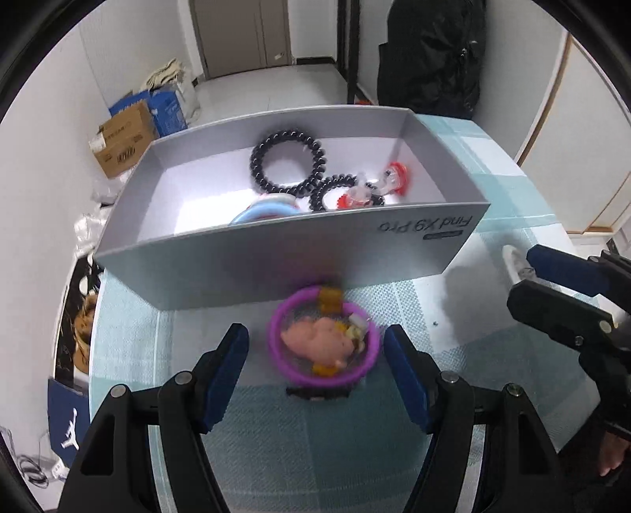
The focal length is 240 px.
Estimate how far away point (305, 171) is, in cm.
16.9
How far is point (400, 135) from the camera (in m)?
0.149
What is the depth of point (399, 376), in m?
0.088
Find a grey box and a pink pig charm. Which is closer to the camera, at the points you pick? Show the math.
Grey box: pixel (169, 243), depth ≈ 7.8 cm
Pink pig charm: pixel (316, 341), depth ≈ 10.2 cm
Comparison: 7.8 < 10.2
Closer: grey box
